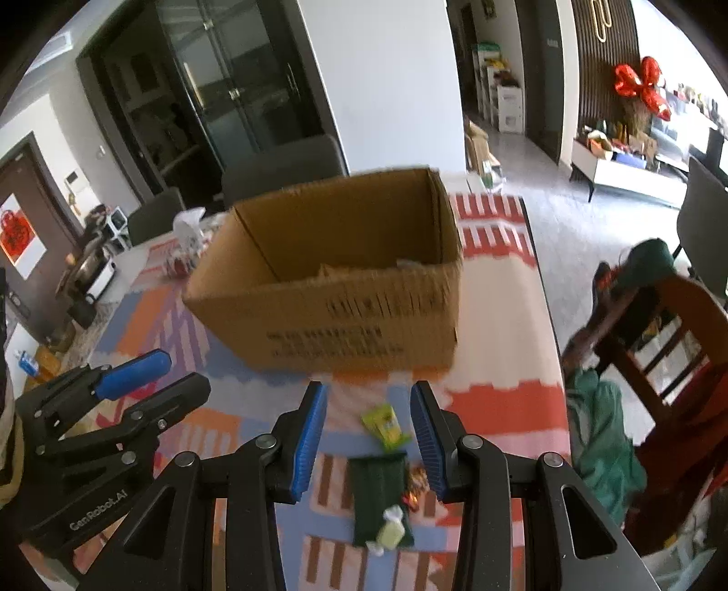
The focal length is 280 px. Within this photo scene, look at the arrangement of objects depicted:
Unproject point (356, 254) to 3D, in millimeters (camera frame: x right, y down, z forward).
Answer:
(-15, -72, 341)

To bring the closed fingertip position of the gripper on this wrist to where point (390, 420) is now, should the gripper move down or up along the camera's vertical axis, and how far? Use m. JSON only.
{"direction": "down", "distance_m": 0.063}

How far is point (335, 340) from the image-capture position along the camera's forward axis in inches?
9.25

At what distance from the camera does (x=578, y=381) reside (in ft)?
1.107

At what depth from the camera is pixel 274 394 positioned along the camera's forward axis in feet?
0.983

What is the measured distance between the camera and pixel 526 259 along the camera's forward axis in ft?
1.181

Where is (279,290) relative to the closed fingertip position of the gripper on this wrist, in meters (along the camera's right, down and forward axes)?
(-0.061, -0.052, 0.053)

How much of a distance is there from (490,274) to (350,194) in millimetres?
204

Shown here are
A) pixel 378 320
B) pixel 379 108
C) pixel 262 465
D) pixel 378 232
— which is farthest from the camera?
pixel 379 108

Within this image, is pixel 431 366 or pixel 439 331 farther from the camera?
pixel 431 366

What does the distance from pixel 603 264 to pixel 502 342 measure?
0.998ft

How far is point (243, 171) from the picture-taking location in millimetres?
642

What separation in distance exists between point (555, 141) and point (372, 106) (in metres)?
2.060

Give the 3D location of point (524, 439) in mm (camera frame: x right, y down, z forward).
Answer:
(144, 117, 211)

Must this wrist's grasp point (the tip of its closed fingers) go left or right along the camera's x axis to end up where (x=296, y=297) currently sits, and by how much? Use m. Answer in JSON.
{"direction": "left", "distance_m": 0.050}

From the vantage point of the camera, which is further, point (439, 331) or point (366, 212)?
point (366, 212)

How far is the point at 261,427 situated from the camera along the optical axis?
276 millimetres

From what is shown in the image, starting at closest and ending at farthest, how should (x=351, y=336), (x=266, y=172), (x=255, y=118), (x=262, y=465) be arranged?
1. (x=262, y=465)
2. (x=351, y=336)
3. (x=266, y=172)
4. (x=255, y=118)

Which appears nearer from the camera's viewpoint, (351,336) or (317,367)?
(351,336)

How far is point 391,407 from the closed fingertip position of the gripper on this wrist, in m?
0.141

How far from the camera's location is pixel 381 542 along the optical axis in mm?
171

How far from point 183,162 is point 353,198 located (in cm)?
247.7

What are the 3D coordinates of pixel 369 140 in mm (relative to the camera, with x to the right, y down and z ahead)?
(5, -820, 1150)

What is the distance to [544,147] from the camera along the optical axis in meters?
2.114

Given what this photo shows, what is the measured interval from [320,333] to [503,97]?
349.7cm

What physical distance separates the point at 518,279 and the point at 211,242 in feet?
1.194

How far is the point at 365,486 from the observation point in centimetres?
21.1
